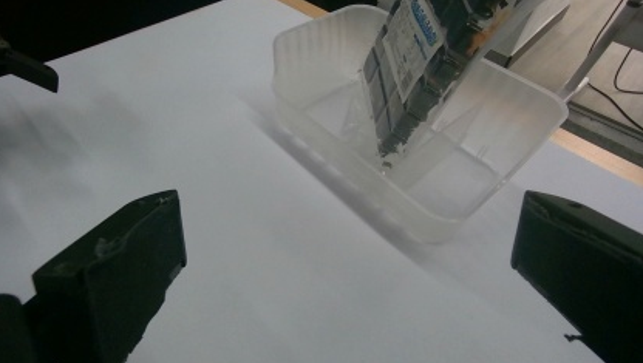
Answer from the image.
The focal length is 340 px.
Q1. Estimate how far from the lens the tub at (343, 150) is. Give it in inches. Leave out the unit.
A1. 11.5

